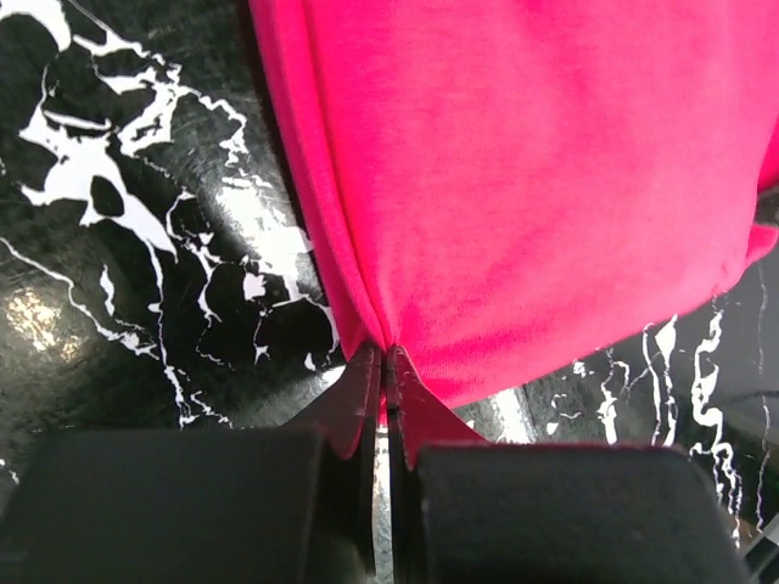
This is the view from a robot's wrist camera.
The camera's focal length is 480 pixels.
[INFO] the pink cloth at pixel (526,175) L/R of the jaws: right
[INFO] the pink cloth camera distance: 15.5 centimetres
